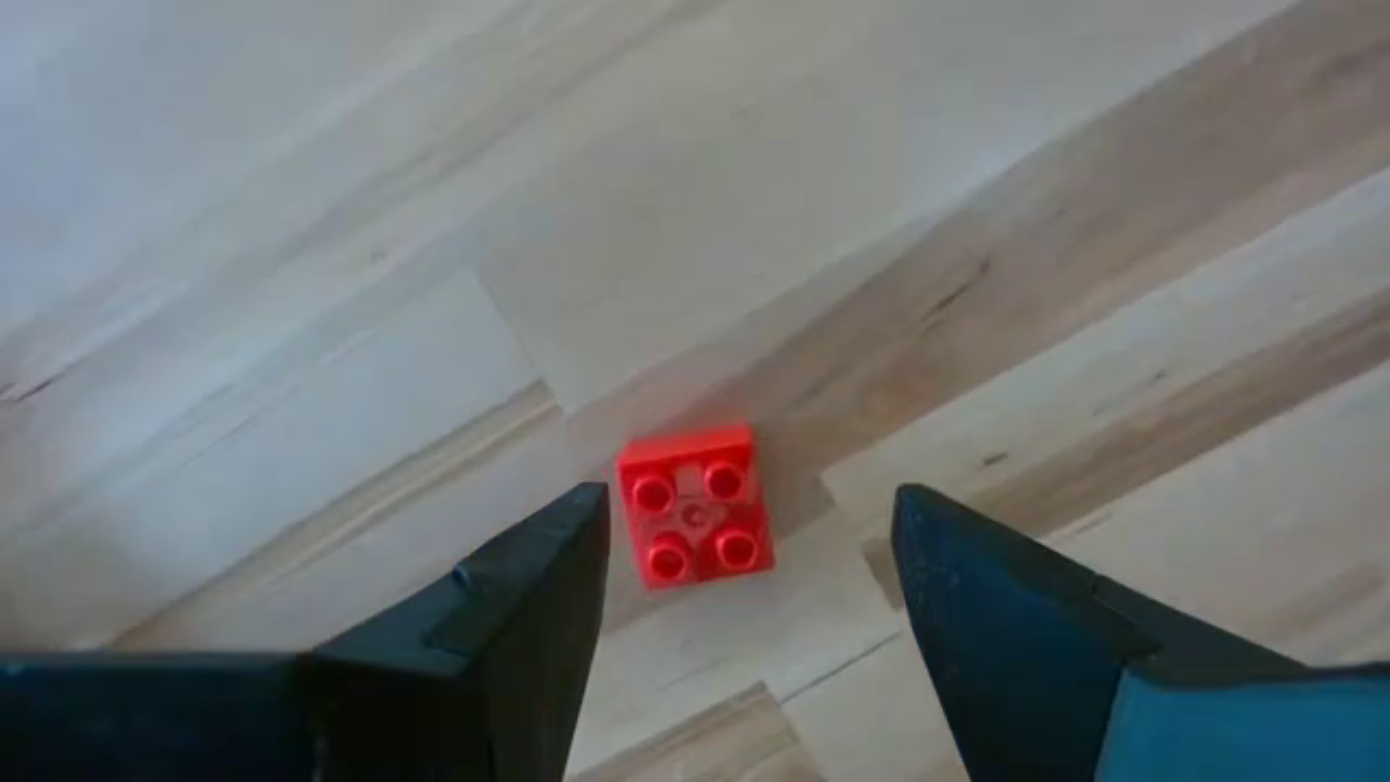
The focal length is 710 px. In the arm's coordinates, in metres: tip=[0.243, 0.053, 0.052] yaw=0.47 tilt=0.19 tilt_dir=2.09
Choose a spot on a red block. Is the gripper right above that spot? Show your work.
Red block: pixel (696, 507)
Spot straight below the gripper: (748, 449)
Error right in the image ≈ -0.011 m
Error up in the image ≈ -0.013 m
Image right, in the arm's axes = (cos(yaw), sin(yaw)) = (cos(0.47), sin(0.47)) = (0.892, 0.453)
Image up, in the arm's axes = (-sin(yaw), cos(yaw)) = (-0.453, 0.892)
Move = error right × image right + error up × image up = -0.011 × (0.892, 0.453) + (-0.013) × (-0.453, 0.892) = (-0.004, -0.017) m
Goal = tip + move = (0.243, 0.053) + (-0.004, -0.017) = (0.239, 0.036) m
Length of the move = √((-0.004)² + (-0.017)²) = 0.017 m
Lined up (within 0.02 m)? 0.017 < 0.02, so yes
